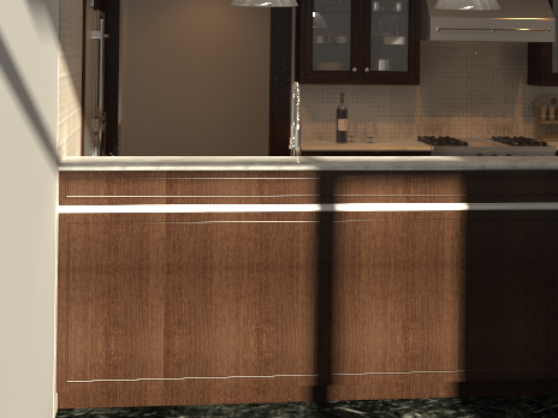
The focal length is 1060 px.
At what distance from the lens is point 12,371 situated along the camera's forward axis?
3.42 metres

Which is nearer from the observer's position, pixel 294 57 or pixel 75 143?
pixel 75 143

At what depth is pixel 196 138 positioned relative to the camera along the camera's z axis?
11.6 metres

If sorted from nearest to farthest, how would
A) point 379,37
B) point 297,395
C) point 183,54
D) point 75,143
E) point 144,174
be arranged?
point 144,174
point 297,395
point 75,143
point 379,37
point 183,54

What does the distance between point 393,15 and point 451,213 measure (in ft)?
10.5

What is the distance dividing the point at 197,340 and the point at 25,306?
4.24 feet

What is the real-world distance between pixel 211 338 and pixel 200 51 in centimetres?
695

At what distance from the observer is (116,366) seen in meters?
4.84

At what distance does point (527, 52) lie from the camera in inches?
323

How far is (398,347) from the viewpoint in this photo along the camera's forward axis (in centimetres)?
497

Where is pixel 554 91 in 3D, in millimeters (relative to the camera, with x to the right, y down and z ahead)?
(2168, -912, 8266)

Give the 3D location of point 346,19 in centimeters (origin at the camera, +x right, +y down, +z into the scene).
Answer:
(50, -139, 771)

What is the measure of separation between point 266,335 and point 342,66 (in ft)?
10.9

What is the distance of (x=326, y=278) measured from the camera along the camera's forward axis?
4.88 meters

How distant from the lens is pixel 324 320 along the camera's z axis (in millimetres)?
4912

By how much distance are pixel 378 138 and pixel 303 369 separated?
353 cm

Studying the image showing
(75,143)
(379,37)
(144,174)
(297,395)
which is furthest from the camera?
(379,37)

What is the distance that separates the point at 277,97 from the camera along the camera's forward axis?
8.03m

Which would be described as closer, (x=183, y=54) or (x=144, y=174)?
(x=144, y=174)

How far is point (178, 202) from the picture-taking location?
15.6ft

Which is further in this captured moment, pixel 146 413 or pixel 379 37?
pixel 379 37

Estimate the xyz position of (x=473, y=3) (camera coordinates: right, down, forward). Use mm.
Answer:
(912, -959, 4886)

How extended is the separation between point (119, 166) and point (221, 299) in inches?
29.5
